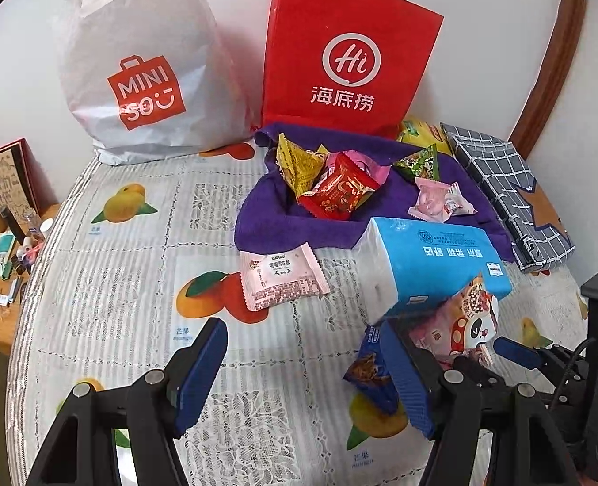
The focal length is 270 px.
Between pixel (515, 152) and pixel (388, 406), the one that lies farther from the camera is pixel (515, 152).
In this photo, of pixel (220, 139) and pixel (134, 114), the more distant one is pixel (220, 139).
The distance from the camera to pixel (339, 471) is six inches.
